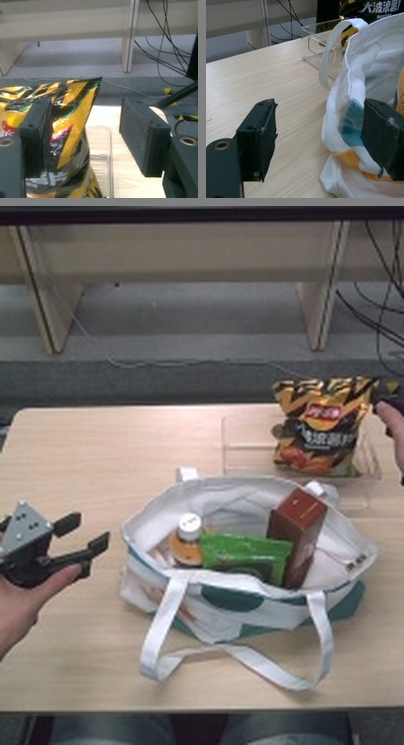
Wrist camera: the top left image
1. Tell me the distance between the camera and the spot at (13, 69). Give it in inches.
67.5
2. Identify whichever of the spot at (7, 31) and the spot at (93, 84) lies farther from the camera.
spot at (7, 31)
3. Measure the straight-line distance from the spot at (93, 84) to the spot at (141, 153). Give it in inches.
3.3
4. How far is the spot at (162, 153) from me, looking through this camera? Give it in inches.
3.1
